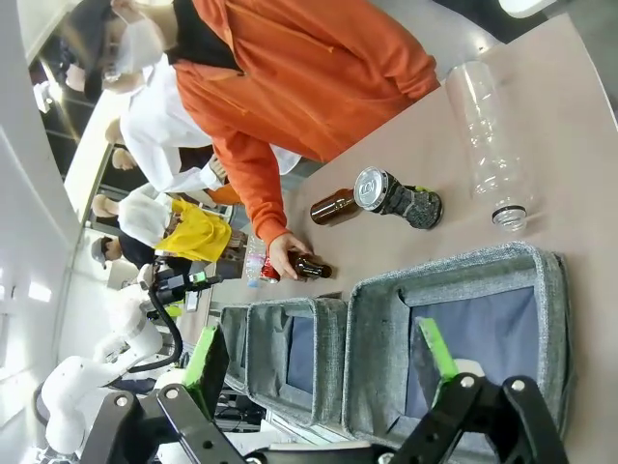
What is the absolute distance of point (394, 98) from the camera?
0.659m

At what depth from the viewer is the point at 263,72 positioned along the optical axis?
62.2 centimetres

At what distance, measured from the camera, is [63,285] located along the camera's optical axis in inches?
173.00

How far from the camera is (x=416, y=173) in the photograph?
561mm

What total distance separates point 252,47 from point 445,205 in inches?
17.18

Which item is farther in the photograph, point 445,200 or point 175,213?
point 175,213

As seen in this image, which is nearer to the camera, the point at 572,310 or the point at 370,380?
the point at 572,310

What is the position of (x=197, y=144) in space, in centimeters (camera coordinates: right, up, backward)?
(-41.3, 34.6, -121.3)

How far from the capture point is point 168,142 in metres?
1.159

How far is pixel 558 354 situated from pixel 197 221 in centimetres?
264.8

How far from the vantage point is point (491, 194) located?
0.346 metres

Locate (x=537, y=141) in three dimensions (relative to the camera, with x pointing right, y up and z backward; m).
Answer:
(0.282, 0.121, -0.361)

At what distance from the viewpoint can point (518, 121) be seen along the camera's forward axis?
39.2 cm

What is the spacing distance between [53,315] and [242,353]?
4.620 m

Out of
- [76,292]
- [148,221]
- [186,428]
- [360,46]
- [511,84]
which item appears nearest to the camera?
[186,428]

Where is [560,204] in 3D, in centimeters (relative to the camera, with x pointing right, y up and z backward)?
(28.0, 3.8, -32.2)

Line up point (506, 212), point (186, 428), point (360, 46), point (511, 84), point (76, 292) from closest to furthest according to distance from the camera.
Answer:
point (186, 428)
point (506, 212)
point (511, 84)
point (360, 46)
point (76, 292)

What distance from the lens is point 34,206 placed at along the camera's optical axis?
290.2 centimetres

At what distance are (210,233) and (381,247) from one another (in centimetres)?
226.1

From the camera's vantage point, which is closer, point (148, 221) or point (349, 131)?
point (349, 131)

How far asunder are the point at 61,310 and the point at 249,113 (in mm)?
5299

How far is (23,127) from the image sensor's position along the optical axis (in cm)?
221.8

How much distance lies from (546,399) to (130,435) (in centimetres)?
29.6
